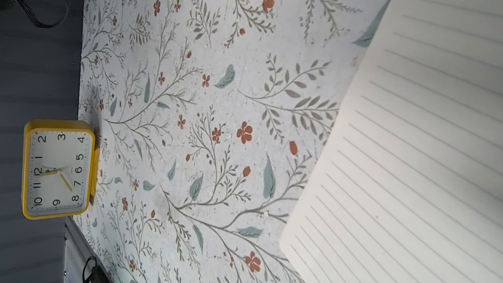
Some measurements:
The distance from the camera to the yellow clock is 48.6 cm.
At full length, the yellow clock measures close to 15.3 cm.
